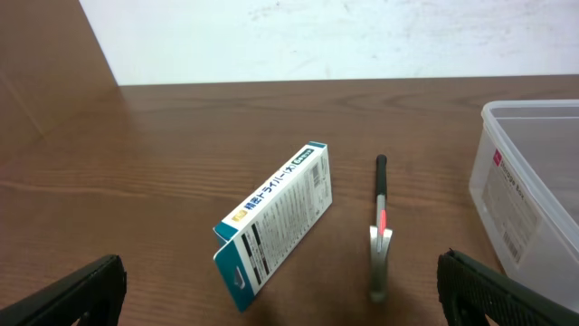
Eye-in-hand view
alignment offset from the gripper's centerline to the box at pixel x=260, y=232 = Left: 2.4 cm; down: 7.7 cm.
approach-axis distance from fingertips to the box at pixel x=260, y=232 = 11.2 cm.
